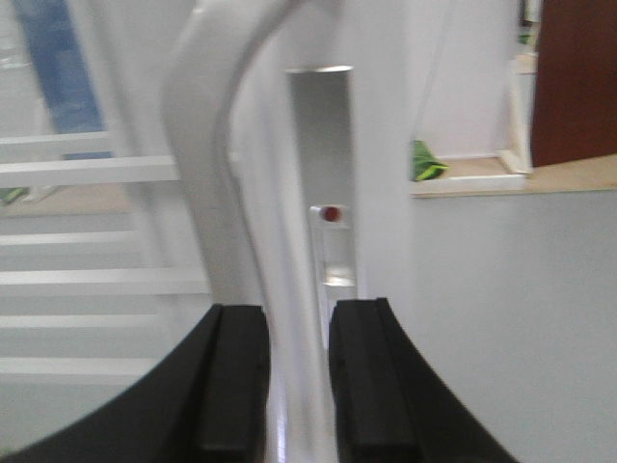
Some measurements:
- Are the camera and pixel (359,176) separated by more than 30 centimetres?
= no
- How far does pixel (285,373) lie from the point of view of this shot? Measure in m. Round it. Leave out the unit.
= 0.31
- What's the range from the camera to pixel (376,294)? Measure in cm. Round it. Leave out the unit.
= 30
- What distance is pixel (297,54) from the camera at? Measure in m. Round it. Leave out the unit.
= 0.23
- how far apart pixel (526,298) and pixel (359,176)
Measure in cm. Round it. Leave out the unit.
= 163
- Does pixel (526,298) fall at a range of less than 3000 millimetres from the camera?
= yes
